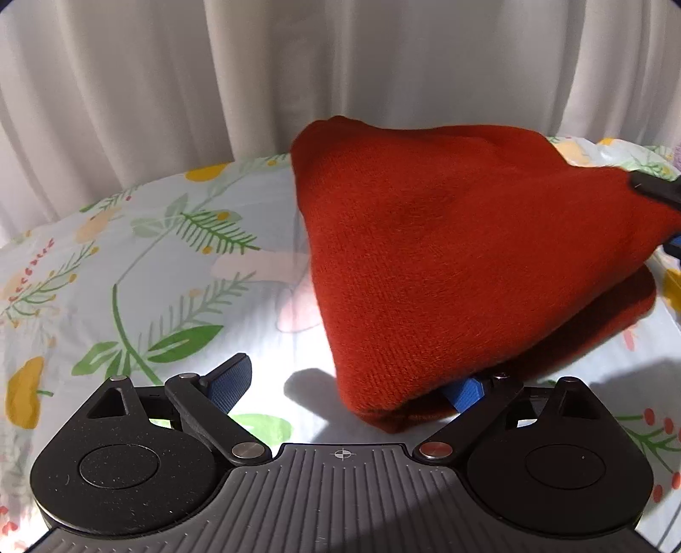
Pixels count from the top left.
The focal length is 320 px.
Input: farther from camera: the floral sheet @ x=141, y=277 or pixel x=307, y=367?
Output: floral sheet @ x=141, y=277
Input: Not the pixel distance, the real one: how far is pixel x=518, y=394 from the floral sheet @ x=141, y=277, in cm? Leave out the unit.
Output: 28.8
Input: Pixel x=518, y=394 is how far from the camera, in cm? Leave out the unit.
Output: 8.2
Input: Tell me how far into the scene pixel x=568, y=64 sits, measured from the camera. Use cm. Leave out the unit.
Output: 29.4
